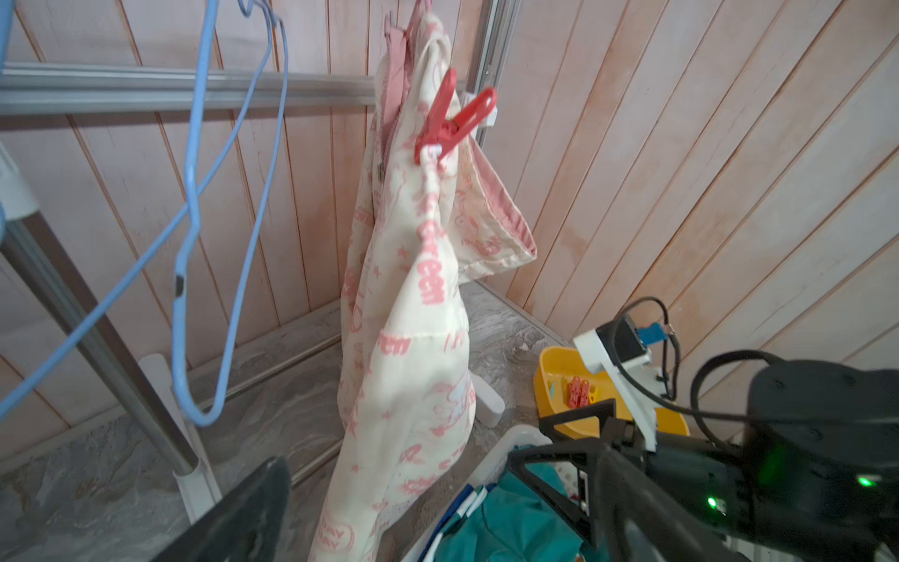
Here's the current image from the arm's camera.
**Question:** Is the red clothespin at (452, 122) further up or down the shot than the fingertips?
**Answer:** up

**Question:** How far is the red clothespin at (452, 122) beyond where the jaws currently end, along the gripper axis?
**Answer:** 131 mm

